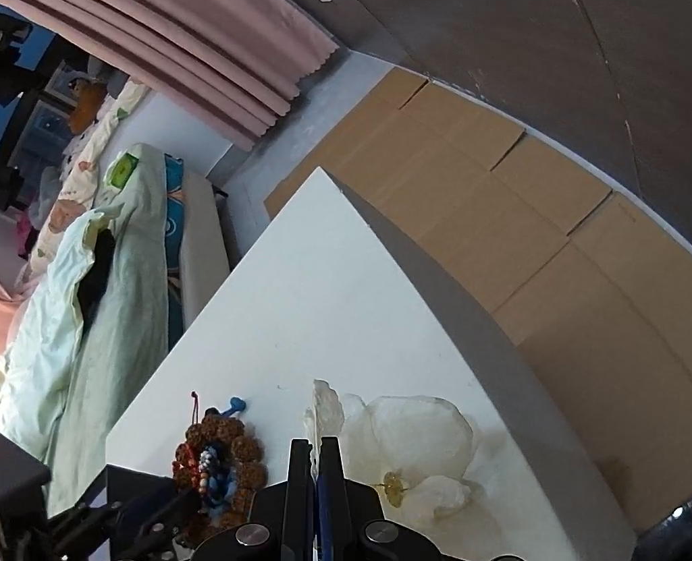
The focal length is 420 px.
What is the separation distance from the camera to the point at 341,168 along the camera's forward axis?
1.21 m

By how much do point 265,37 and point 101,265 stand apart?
109.7 centimetres

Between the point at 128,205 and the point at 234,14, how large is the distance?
2.843 feet

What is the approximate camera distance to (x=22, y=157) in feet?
6.83

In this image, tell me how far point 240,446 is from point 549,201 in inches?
26.53

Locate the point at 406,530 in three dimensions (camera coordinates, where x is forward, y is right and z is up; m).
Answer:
(0.073, 0.013, -0.050)

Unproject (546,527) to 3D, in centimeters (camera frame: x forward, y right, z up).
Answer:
(11.9, 7.6, -8.6)

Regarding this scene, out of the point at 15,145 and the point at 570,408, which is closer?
the point at 570,408

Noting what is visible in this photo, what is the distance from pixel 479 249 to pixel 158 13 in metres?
1.36

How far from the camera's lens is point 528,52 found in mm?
534

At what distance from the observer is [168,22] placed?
3.934 ft

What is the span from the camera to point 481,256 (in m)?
0.74

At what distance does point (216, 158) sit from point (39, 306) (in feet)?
3.24

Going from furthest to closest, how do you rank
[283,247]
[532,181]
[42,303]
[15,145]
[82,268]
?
[15,145], [42,303], [82,268], [532,181], [283,247]

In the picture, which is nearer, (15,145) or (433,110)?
(433,110)

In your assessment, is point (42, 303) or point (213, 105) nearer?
point (42, 303)

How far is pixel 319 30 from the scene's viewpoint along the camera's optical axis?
57.29 inches

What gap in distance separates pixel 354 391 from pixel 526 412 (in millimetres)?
95

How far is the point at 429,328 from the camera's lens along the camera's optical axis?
20.2 centimetres

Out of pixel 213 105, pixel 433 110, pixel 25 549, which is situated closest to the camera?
pixel 25 549

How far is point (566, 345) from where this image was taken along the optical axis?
1.834ft

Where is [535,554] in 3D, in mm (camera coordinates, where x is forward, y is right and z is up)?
(116, 73, -96)

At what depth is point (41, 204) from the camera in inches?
71.82
